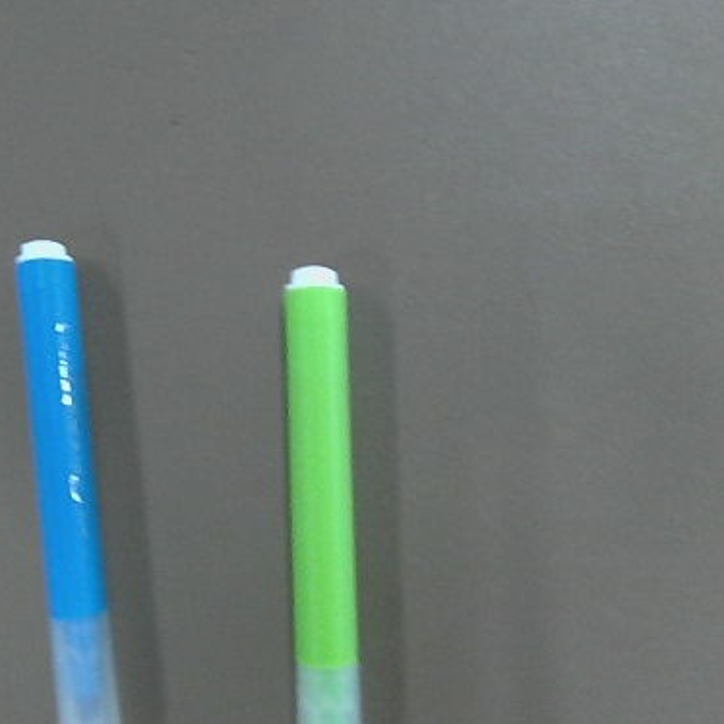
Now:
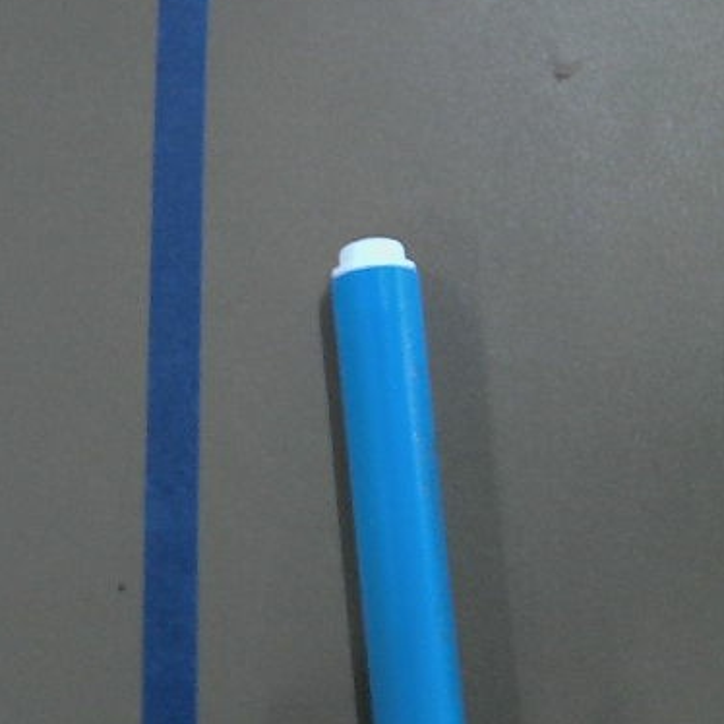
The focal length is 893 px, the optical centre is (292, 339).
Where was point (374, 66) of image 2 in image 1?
[60, 116]
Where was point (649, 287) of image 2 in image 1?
[240, 265]
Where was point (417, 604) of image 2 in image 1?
[60, 482]
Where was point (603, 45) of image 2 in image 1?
[215, 93]
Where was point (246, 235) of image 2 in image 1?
out of view
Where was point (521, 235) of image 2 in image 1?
[156, 231]
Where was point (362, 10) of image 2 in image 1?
[53, 76]
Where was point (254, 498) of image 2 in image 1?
out of view
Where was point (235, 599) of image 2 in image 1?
out of view
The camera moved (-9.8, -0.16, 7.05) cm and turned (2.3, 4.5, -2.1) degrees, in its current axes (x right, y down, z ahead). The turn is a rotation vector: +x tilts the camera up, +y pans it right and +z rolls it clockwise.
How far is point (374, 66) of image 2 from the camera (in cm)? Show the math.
Same point in image 1: (60, 116)
Lens distortion: small
With the camera's turn undone = (60, 116) rotated by (-2.3, -4.5, 2.1) degrees = (-6, 139)
Disparity in x = -6 − 374 = -380 px
Pixels from centre = -6 − 292 = -298 px
Depth = (focal length × move right − pixels from centre × move ahead) / disparity = (893 × (-9.8) − (-298) × 7.05) / (-380) = (-8751.4 − (-2100.9)) / (-380) = -6650.5 / (-380) = 17.5 cm
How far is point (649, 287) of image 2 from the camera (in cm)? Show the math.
Same point in image 1: (240, 265)
Lens distortion: small
With the camera's turn undone = (240, 265) rotated by (-2.3, -4.5, 2.1) degrees = (172, 297)
Disparity in x = 172 − 649 = -477 px
Pixels from centre = 172 − 292 = -120 px
Depth = (focal length × move right − pixels from centre × move ahead) / disparity = (893 × (-9.8) − (-120) × 7.05) / (-477) = (-8751.4 − (-846)) / (-477) = -7905.4 / (-477) = 16.6 cm
